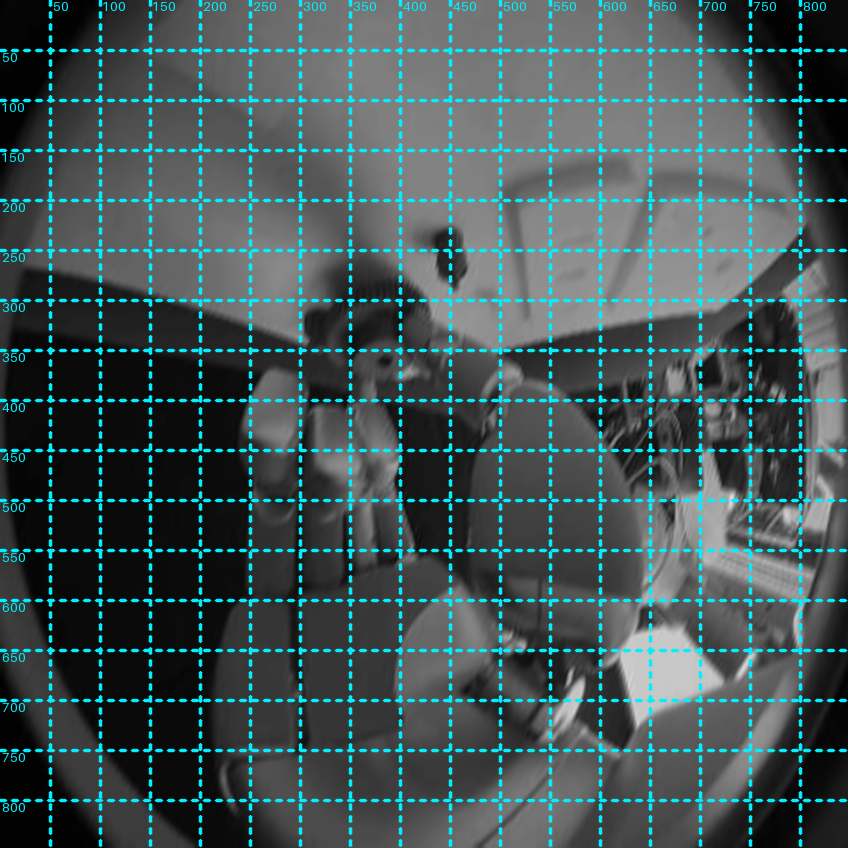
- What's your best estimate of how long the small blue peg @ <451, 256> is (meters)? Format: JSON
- {"answer_m": 0.023}
